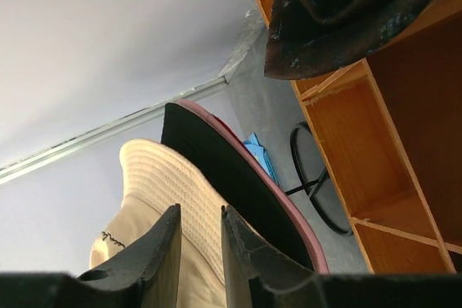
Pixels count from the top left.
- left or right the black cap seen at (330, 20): right
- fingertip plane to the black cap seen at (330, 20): 1.2 inches
